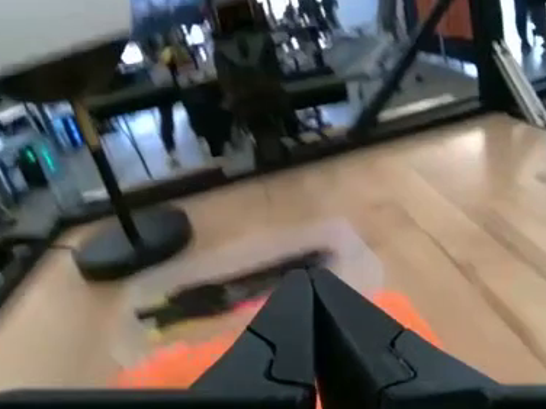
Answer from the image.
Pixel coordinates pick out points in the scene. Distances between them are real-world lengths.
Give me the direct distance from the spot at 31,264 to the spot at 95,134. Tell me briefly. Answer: ~239 mm
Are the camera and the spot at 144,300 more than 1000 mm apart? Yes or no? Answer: no
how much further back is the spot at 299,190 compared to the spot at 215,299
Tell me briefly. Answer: Estimated 241 mm.
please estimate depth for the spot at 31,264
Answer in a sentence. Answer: It's roughly 661 mm from the lens.
